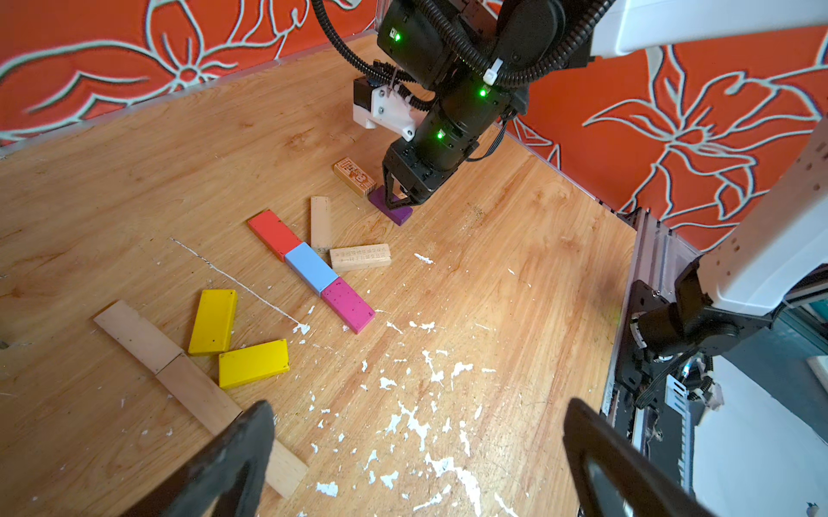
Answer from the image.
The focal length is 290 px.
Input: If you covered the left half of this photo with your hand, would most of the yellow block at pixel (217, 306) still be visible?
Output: No
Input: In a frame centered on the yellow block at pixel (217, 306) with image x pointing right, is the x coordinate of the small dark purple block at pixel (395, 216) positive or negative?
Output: Positive
